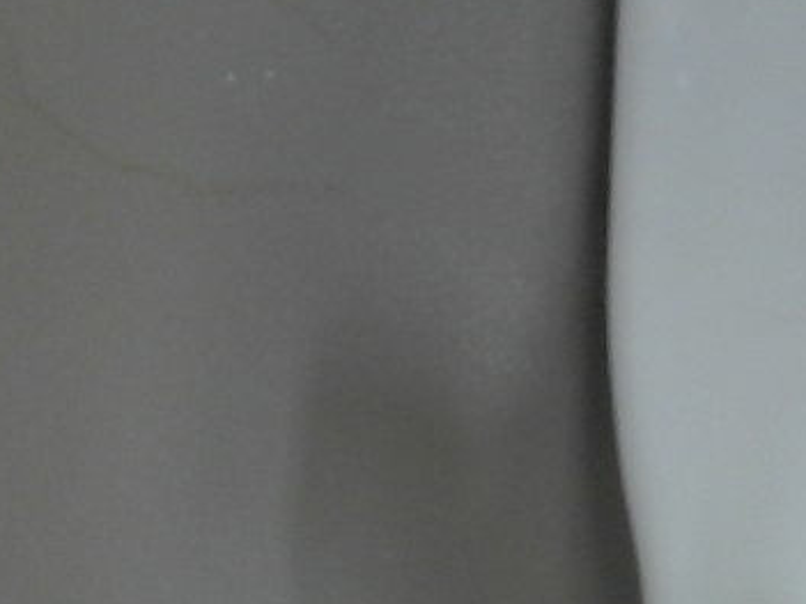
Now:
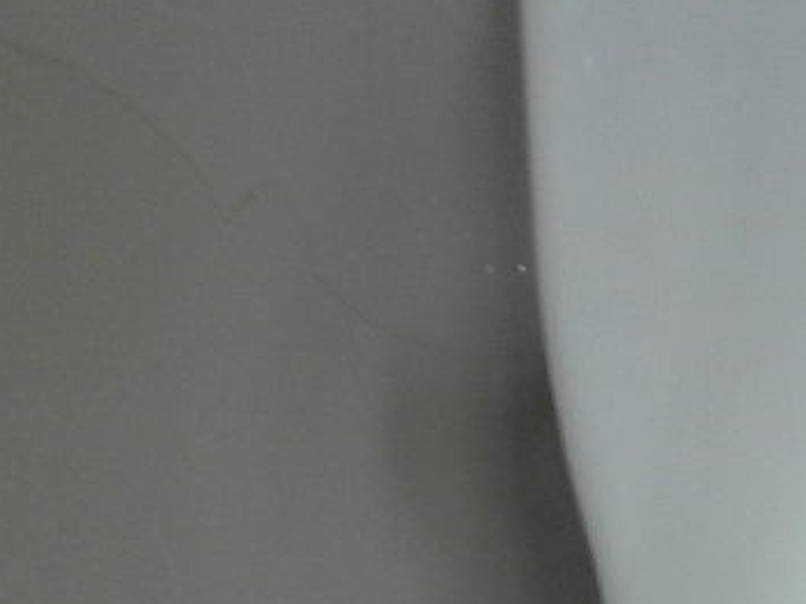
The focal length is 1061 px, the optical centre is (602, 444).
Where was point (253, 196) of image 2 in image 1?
out of view
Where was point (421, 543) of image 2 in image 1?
[189, 419]
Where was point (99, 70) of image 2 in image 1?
out of view
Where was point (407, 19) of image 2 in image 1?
out of view
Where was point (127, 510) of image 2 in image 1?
out of view
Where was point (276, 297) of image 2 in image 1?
out of view
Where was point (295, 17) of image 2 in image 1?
out of view
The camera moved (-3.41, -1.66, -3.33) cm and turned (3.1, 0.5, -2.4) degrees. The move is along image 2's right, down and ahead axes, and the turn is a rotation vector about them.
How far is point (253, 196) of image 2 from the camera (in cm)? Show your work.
Match in image 1: out of view, so can't triangulate
Estimated depth ≈ 19.3 cm
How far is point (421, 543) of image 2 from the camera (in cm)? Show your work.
Match in image 1: (189, 419)
Lens distortion: small
With the camera's turn undone = (189, 419) rotated by (-3.1, -0.5, 2.4) degrees = (179, 459)
Disparity in x = 179 − 421 = -242 px
Pixels from centre = 179 − 602 = -423 px
Depth = (focal length × move right − pixels from centre × move ahead) ÷ disparity = (1061 × (-3.41) − (-423) × (-3.33)) ÷ (-242) = (-3618.01 − 1408.59) ÷ (-242) = -5026.6 ÷ (-242) = 20.8 cm
